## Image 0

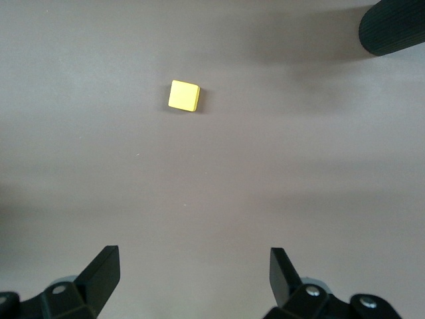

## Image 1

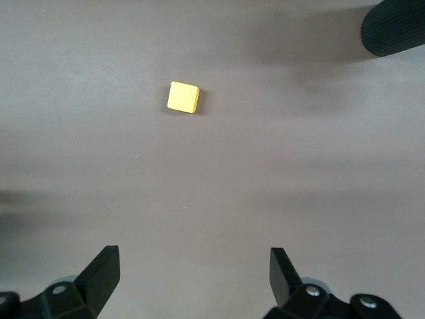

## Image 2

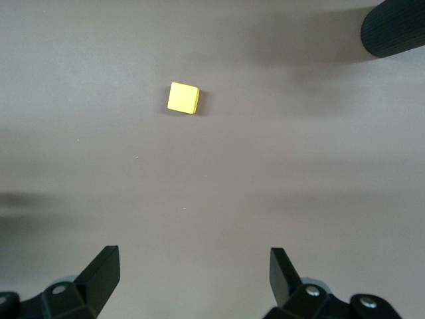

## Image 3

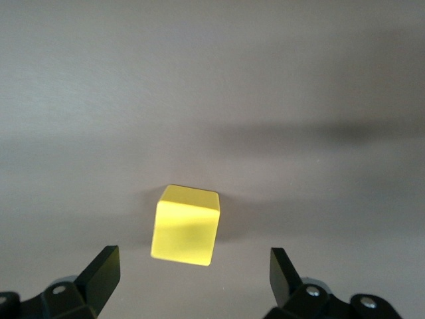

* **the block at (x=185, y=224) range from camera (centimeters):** 20.4
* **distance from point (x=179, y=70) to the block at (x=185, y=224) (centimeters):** 13.3
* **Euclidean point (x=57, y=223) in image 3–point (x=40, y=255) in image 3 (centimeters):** 4.0
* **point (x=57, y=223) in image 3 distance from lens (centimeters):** 25.0
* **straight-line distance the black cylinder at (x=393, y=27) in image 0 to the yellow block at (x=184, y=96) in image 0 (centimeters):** 36.2
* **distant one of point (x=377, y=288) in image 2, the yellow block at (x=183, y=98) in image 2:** point (x=377, y=288) in image 2
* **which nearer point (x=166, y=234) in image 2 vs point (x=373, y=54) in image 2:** point (x=373, y=54) in image 2
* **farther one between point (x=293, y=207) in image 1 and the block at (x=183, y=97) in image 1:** point (x=293, y=207) in image 1
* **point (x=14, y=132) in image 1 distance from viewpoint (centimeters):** 54.9
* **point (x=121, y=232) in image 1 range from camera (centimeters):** 59.4
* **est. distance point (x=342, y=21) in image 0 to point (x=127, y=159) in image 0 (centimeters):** 52.3
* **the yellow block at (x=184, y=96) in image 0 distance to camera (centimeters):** 48.8
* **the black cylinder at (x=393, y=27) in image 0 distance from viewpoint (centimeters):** 40.2
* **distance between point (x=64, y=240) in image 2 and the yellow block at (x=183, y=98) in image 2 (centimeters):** 44.2
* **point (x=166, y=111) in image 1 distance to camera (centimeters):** 53.2
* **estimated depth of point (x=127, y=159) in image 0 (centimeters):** 56.5
